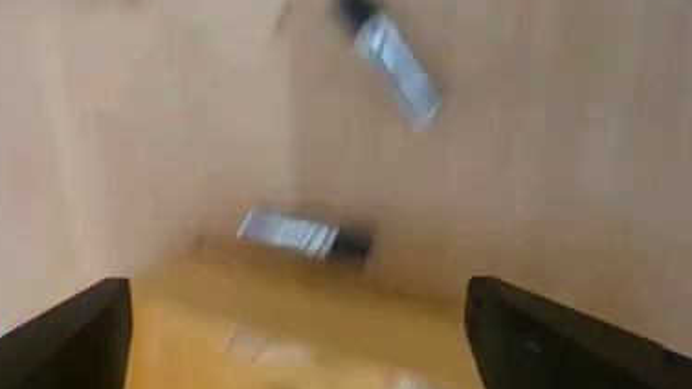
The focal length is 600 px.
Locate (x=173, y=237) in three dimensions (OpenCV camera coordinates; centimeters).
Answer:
(-6.4, 1.6, 21.5)

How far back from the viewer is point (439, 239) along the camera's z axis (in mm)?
195

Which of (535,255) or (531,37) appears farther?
(535,255)

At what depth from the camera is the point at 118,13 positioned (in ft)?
0.62

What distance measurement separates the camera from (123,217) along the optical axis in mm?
217

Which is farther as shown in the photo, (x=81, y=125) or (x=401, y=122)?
(x=81, y=125)

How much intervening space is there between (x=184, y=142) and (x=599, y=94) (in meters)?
0.13

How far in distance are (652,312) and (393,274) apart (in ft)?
0.25

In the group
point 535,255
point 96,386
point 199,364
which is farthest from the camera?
point 199,364

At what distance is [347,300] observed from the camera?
0.636ft

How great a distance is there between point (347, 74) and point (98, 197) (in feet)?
0.35

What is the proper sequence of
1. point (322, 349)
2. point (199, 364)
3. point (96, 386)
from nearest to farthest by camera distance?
point (96, 386)
point (322, 349)
point (199, 364)

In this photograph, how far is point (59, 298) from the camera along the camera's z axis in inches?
9.38

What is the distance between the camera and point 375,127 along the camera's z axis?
18.6 cm

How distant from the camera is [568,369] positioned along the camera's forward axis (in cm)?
8.3

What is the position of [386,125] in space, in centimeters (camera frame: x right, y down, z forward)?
(1.2, -2.1, 18.5)

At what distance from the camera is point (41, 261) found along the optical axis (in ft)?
0.77

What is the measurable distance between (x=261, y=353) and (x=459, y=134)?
4.32 inches

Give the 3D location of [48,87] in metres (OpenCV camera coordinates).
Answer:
(-0.108, -0.039, 0.203)

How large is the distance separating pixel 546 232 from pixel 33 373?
156 mm

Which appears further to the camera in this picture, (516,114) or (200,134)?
(200,134)

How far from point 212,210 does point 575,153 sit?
116 mm

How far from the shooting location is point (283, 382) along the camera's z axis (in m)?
0.23
